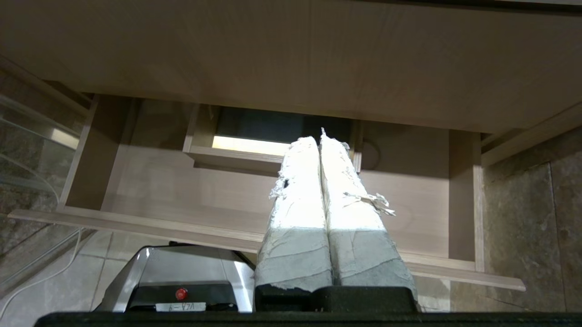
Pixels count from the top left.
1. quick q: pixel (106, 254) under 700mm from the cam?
no
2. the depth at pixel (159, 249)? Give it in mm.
765mm
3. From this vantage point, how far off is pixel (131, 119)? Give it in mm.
850mm
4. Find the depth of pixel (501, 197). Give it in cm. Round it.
68cm
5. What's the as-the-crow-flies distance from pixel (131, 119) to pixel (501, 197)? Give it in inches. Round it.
40in
